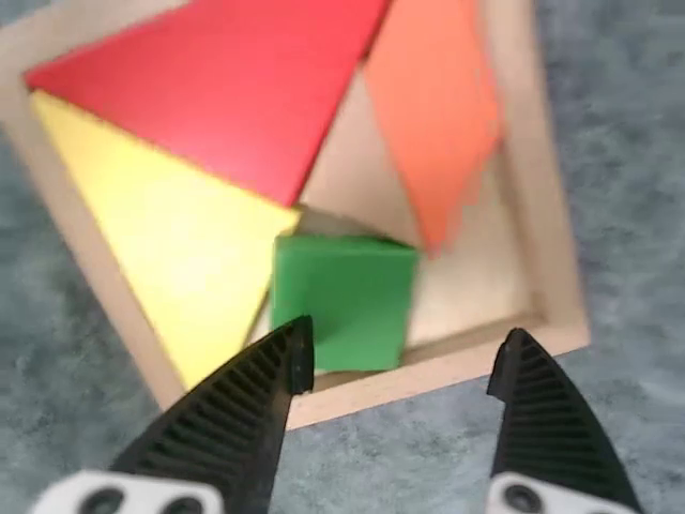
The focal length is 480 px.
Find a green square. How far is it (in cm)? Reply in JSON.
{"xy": [343, 301], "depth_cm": 12.4}
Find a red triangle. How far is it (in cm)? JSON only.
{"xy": [237, 87], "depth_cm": 11.3}
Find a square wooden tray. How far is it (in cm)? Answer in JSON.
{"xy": [557, 269], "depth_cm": 12.5}
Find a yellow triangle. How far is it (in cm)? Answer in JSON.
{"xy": [172, 246], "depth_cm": 12.8}
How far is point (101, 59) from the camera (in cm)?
11.2
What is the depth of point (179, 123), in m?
0.116
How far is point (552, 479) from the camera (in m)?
0.078
